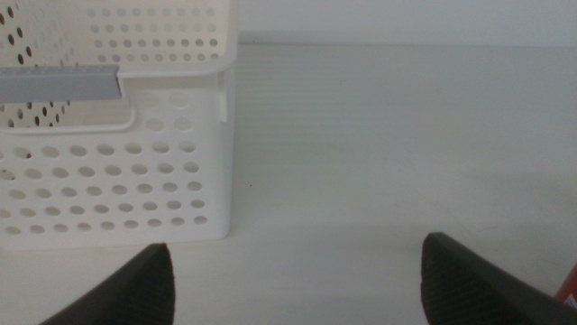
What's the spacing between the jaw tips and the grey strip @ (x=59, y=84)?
~6.1 in
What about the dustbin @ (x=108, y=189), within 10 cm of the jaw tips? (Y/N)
N
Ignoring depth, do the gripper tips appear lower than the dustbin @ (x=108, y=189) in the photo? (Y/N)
Y
